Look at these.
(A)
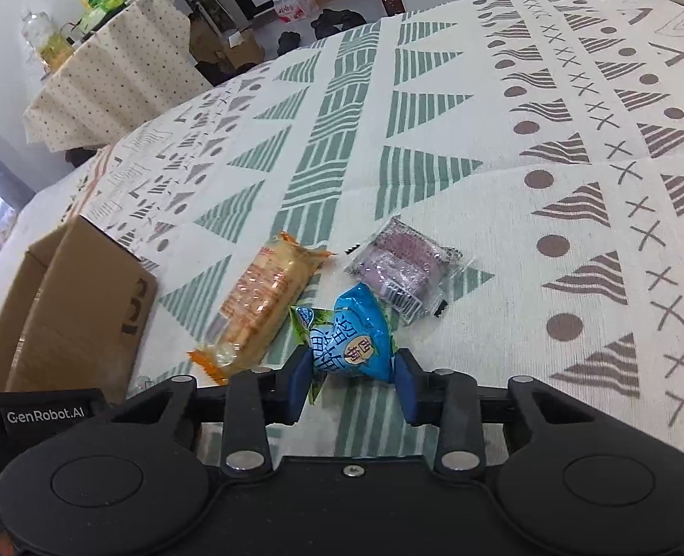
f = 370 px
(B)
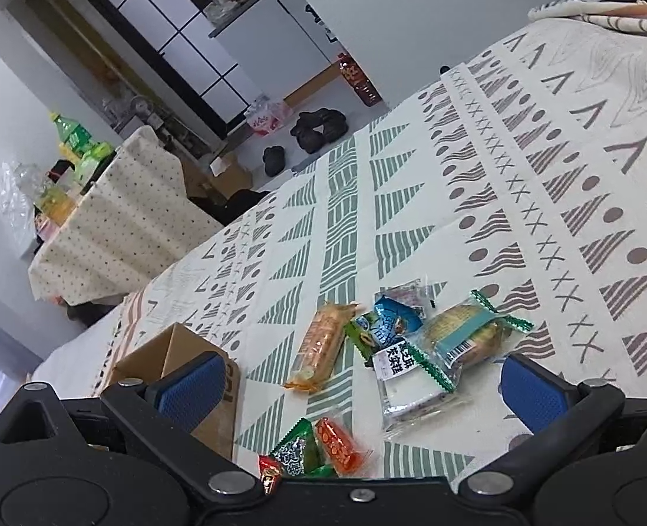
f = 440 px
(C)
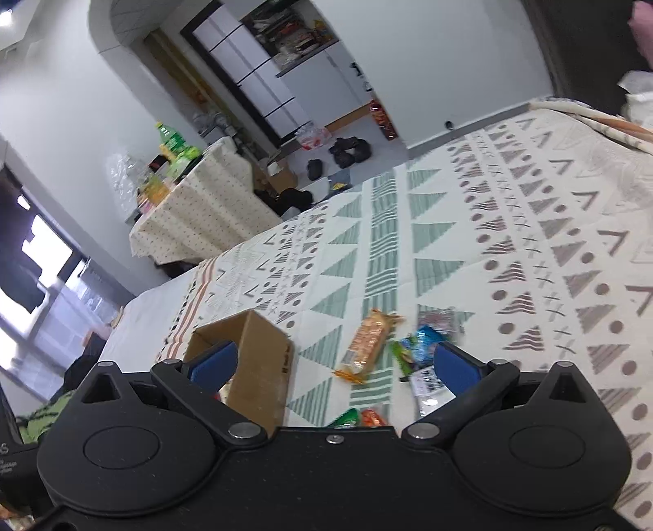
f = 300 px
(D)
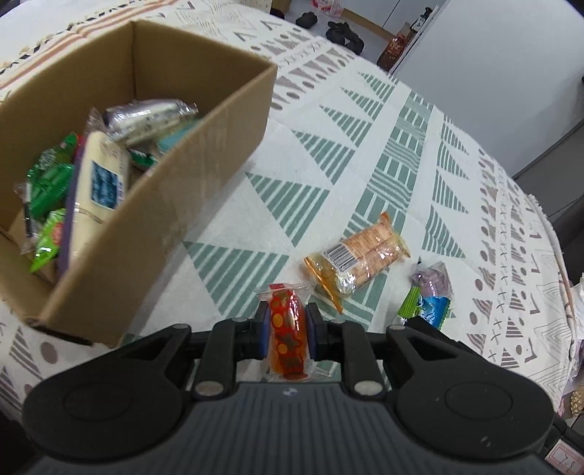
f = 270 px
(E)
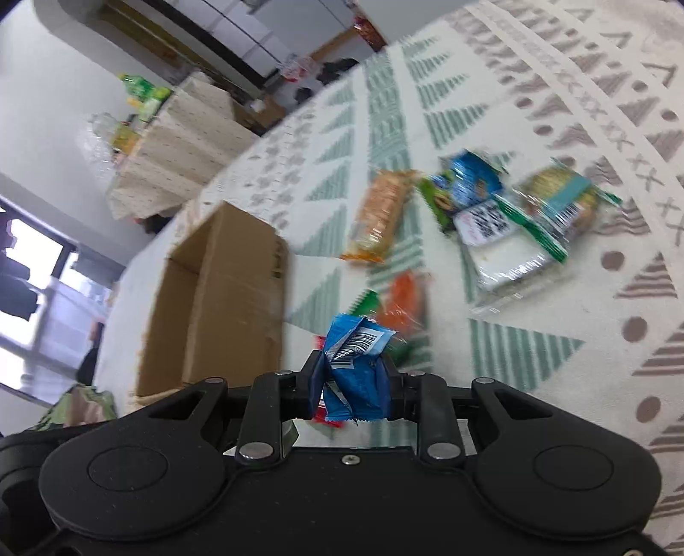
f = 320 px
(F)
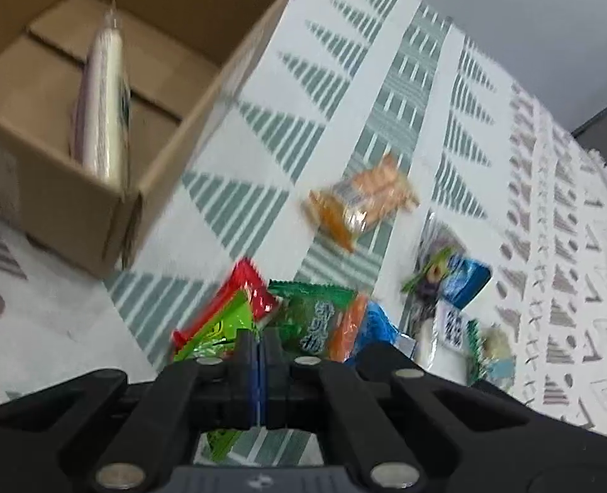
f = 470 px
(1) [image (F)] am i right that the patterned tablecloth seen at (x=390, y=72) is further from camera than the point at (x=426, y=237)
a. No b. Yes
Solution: b
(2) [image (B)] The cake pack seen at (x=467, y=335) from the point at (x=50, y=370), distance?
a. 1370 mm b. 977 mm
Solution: a
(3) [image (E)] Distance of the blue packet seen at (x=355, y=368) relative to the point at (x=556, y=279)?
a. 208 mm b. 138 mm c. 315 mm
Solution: b
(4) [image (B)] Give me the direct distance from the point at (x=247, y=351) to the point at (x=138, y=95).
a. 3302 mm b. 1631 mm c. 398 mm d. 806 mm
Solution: a
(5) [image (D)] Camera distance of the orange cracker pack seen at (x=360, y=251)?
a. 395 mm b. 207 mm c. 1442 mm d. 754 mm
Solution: b
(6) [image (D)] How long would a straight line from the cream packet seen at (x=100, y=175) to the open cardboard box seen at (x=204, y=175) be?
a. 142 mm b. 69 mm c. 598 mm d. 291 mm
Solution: b
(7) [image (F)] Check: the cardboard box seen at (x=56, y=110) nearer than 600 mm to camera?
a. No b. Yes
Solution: b
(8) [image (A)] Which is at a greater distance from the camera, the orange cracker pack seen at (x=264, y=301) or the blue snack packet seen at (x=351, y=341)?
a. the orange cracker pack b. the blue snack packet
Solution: a
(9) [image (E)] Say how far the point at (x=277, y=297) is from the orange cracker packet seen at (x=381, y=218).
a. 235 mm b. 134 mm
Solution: b
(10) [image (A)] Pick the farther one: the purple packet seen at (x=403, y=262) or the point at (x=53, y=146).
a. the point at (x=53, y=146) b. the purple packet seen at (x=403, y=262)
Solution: a
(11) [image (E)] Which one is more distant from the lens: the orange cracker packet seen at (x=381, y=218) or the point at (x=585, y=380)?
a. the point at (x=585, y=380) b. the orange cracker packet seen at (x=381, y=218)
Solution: b
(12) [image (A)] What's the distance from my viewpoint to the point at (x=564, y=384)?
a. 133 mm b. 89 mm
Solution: a
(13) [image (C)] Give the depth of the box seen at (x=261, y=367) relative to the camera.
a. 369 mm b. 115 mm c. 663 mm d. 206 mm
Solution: a
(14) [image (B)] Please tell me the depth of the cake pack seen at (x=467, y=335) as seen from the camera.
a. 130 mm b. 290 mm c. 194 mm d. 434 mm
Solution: b
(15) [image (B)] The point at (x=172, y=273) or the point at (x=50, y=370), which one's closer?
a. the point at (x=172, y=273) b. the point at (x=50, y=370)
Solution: a
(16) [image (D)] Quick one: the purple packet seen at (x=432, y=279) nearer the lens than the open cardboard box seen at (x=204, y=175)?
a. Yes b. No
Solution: b
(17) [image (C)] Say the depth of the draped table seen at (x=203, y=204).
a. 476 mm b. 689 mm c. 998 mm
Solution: c
